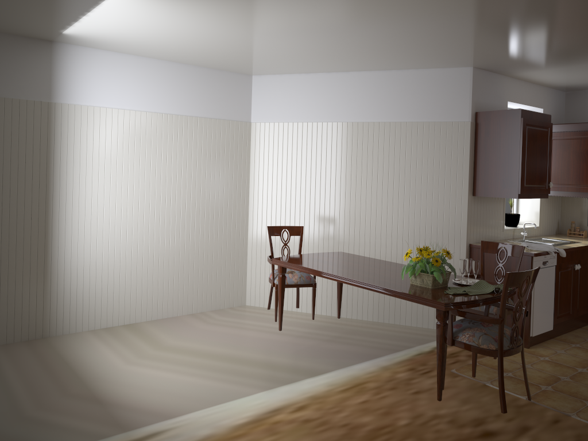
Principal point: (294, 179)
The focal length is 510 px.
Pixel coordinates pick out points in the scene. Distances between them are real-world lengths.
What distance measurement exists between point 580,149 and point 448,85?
1.70 m

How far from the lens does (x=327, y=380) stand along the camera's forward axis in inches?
138

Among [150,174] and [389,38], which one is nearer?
[389,38]

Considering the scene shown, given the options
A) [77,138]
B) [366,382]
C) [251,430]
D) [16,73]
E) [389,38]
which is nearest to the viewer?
[251,430]

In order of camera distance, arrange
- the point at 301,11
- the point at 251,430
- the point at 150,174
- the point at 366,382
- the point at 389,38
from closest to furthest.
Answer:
1. the point at 251,430
2. the point at 301,11
3. the point at 366,382
4. the point at 389,38
5. the point at 150,174

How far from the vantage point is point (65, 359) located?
3.75 meters

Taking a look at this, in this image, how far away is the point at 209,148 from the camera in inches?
201

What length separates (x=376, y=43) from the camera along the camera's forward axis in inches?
156

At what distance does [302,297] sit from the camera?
5.21m

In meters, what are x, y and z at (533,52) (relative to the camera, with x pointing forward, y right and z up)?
(4.07, 1.92, 1.02)

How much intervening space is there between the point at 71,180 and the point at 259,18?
2172mm

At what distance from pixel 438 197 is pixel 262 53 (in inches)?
82.3

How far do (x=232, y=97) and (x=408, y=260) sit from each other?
2.41 meters

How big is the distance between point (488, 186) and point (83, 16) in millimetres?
3592

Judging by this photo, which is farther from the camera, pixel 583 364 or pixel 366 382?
pixel 583 364

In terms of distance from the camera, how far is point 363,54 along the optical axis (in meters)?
4.30

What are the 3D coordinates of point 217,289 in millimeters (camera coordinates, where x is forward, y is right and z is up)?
(5207, -780, -1120)

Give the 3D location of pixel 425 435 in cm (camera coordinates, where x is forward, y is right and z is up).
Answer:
(280, 72, -141)

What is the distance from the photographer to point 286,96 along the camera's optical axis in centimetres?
528

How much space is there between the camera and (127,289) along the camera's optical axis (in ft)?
15.2

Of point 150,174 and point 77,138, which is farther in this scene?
point 150,174

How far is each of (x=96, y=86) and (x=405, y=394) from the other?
11.4 feet

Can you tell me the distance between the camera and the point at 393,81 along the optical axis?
4.91 m
